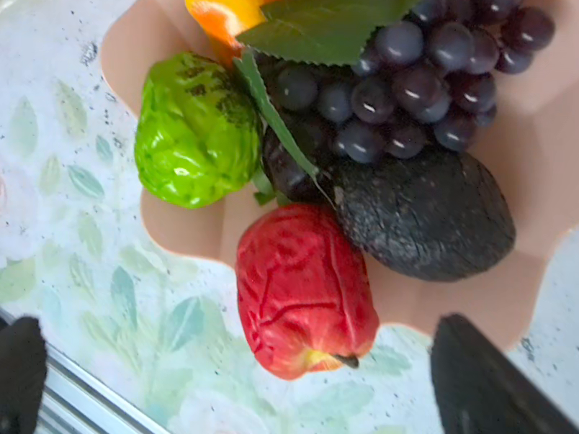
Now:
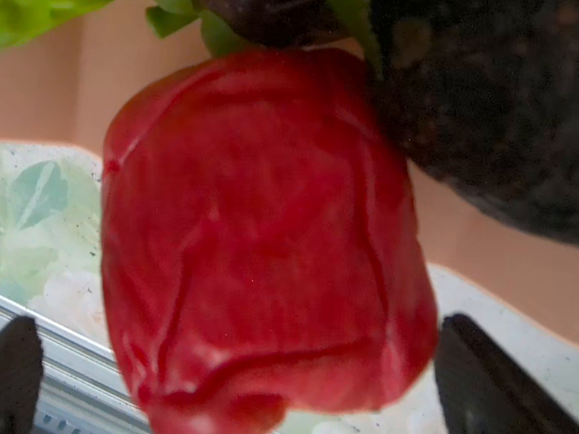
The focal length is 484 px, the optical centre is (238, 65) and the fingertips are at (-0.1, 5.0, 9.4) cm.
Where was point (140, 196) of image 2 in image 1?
[255, 252]
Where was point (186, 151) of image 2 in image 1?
[268, 237]
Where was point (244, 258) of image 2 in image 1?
[288, 270]
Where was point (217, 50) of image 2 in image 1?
[281, 205]
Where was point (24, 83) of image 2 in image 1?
[201, 227]
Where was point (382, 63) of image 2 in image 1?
[333, 203]
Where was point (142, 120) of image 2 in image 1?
[252, 231]
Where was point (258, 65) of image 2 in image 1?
[294, 207]
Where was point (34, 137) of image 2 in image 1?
[205, 253]
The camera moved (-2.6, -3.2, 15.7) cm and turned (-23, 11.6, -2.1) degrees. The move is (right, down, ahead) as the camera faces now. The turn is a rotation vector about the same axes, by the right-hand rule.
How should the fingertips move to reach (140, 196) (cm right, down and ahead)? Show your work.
In image 1: (255, 252)
Lens distortion: small, but non-square pixels can throw off triangulation
Depth ≈ 7.9 cm
Right of the camera = (x − centre x) × depth / focal length = (140 − 238) × 7.9 / 484 = -1.6 cm
Down from the camera = (y − centre y) × depth / focal length = (196 − 65) × 7.9 / 484 = 2.1 cm
Offset = (right, down, depth) − fingertips = (-1.6, 2.1, 7.9) − (-0.1, 5.0, 9.4) = (-1.5, -2.9, -1.5) cm
Is that point where the fingertips would close? no
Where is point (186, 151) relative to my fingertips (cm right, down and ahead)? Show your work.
In image 1: (268, 237)
Lens distortion: small, but non-square pixels can throw off triangulation
Depth ≈ 7.7 cm
Right of the camera = (x − centre x) × depth / focal length = (186 − 238) × 7.7 / 484 = -0.8 cm
Down from the camera = (y − centre y) × depth / focal length = (151 − 65) × 7.7 / 484 = 1.4 cm
Offset = (right, down, depth) − fingertips = (-0.8, 1.4, 7.7) − (-0.1, 5.0, 9.4) = (-0.7, -3.6, -1.7) cm
Is that point where the fingertips would close? no
